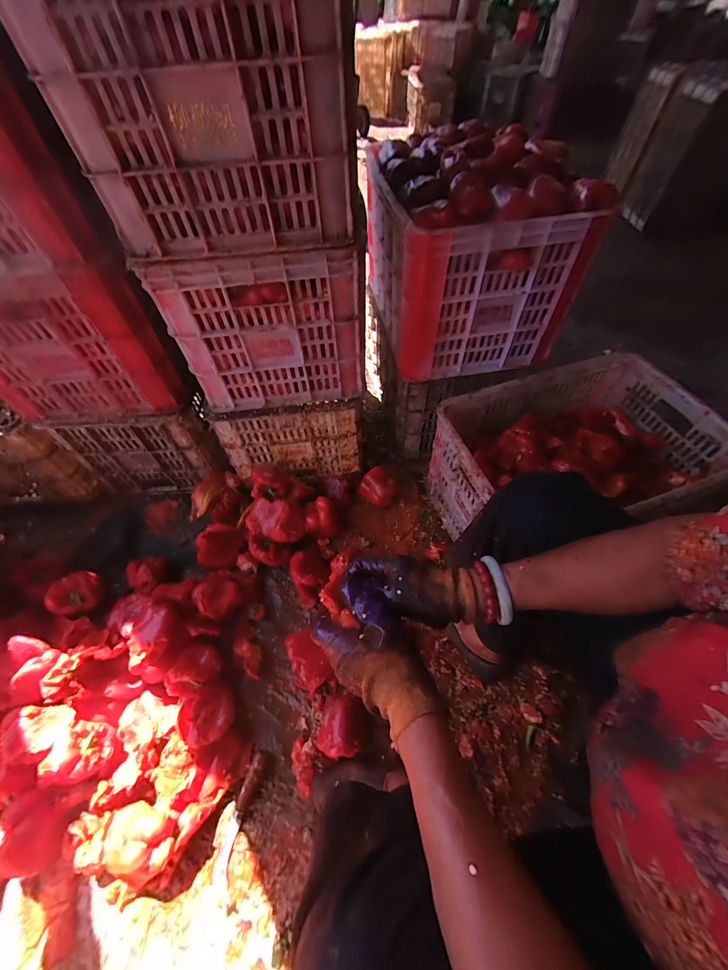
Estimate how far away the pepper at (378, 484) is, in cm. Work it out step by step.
Endpoints: (365, 474), (391, 504)
Real span ≈ 10.9 cm
Apparent span = √((391 − 365)² + (504 − 474)²) = 40 px
Focal length ≈ 350 px
Distance = focal length × real span / apparent span = 350 × 10.9 / 40 = 95.4 cm
